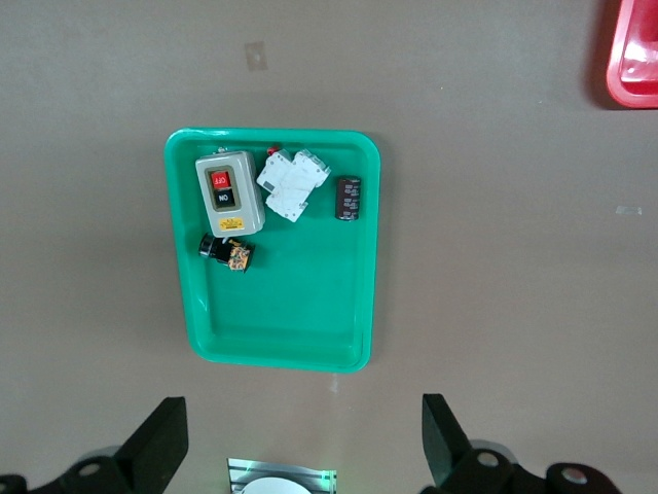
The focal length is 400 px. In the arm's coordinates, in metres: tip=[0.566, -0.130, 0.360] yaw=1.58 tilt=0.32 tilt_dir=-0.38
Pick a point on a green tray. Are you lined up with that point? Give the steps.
Green tray: pixel (298, 313)
Where the gripper would land: (358, 197)
Error right in the image ≈ -0.086 m
Error up in the image ≈ -0.176 m
Image right, in the arm's axes = (cos(yaw), sin(yaw)) = (cos(1.58), sin(1.58)) = (-0.009, 1.000)
Image up, in the arm's axes = (-sin(yaw), cos(yaw)) = (-1.000, -0.009)
Move = error right × image right + error up × image up = -0.086 × (-0.009, 1.000) + (-0.176) × (-1.000, -0.009) = (0.177, -0.084) m
New position = tip + move = (0.566, -0.130) + (0.177, -0.084) = (0.743, -0.214) m
Length of the move = √(0.177² + (-0.084)²) = 0.196 m
Lined up (within 0.02 m)? 0.196 ≥ 0.02, so no
